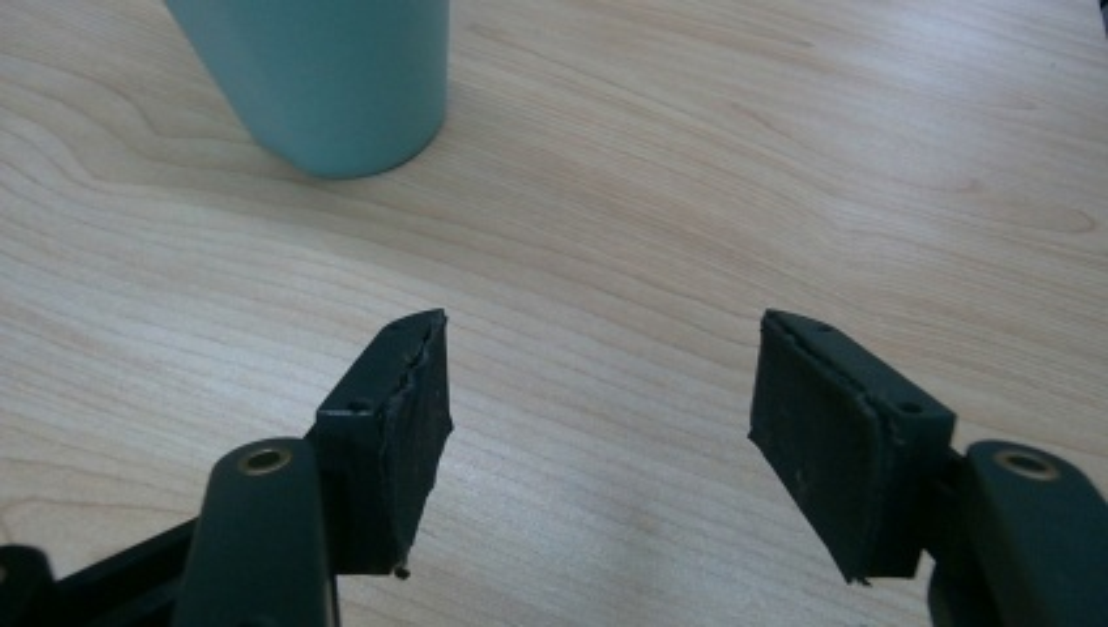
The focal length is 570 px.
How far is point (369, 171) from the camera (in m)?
0.191
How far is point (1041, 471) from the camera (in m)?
0.063
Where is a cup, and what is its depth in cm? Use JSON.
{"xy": [327, 79], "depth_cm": 15.8}
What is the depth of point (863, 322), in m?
0.178
